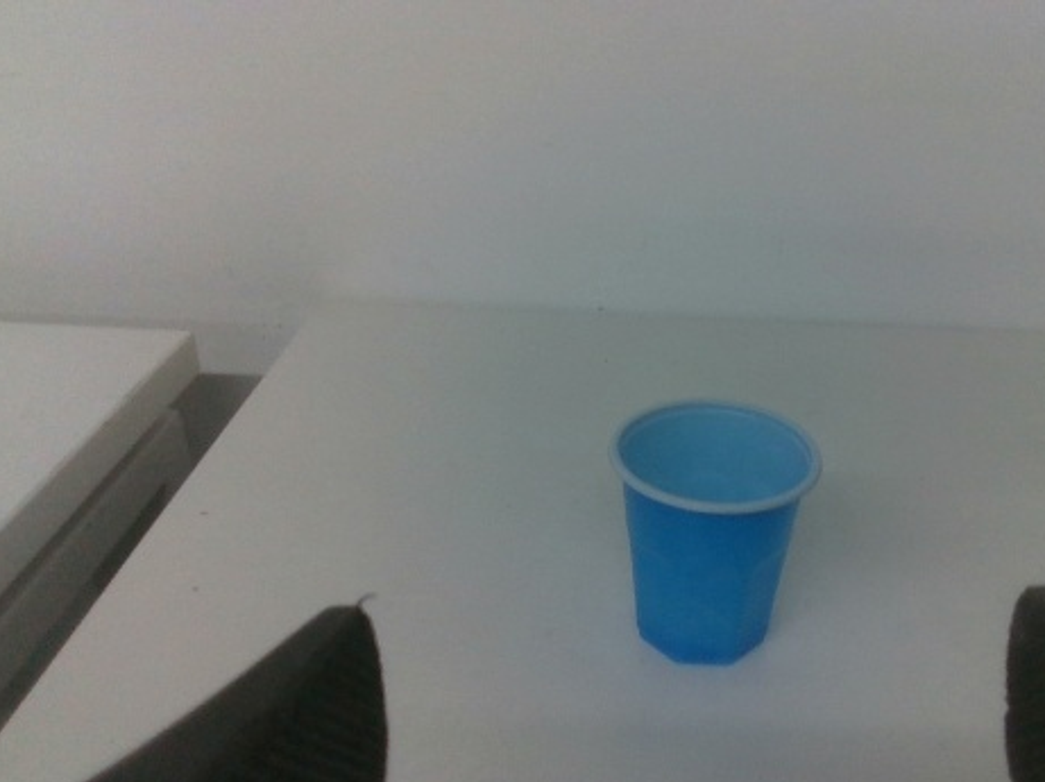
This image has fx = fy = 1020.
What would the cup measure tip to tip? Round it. 0.09m
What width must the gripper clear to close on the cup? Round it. 0.06m
